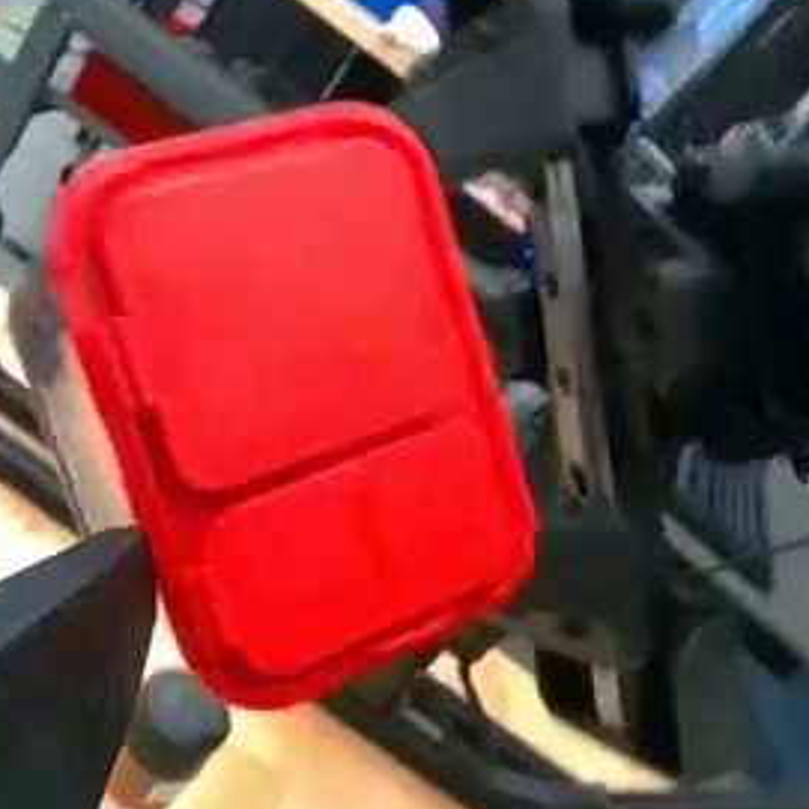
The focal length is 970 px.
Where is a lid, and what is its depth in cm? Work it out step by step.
Location: (267, 314)
Endpoints: (215, 130), (370, 666)
Size in pixels = √((370 − 215)² + (666 − 130)²) = 558 px
Real size ≈ 6.5 cm
Depth = focal length × real size / size in pixels = 970 × 6.5 / 558 = 11.3 cm
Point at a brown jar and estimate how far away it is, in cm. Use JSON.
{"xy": [183, 717], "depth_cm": 41.2}
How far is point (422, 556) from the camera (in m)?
0.12
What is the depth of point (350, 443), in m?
0.11
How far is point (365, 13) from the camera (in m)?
2.04
